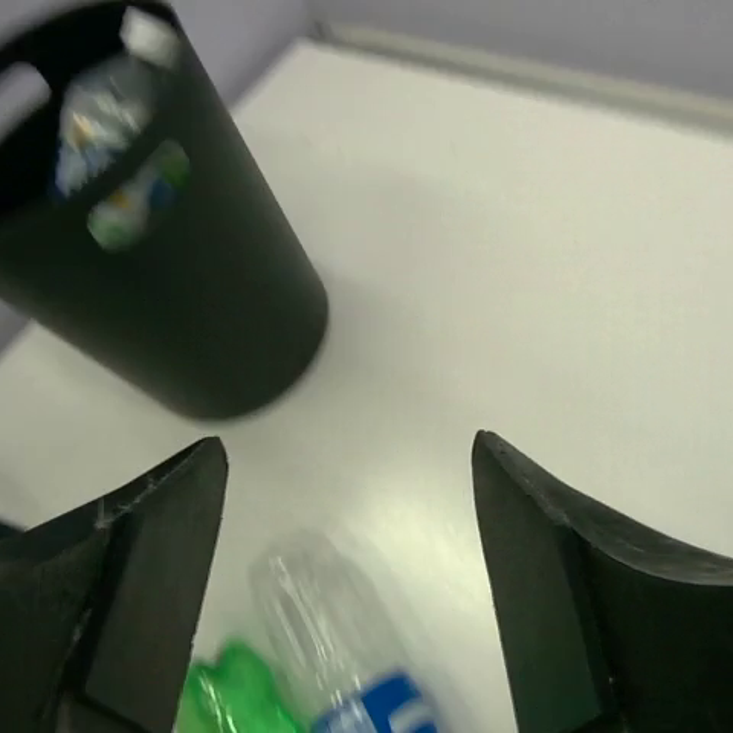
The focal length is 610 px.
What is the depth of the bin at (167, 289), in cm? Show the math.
True size ≈ 17.2 cm
Opposite edges: (53, 331), (213, 85)
Size in pixels = sqrt((213 - 53)^2 + (331 - 85)^2) = 293 px
Distance = focal length * true size / size in pixels = 610 * 17.2 / 293 = 35.8 cm
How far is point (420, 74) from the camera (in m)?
0.633
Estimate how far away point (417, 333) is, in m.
0.477
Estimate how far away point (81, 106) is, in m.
0.330
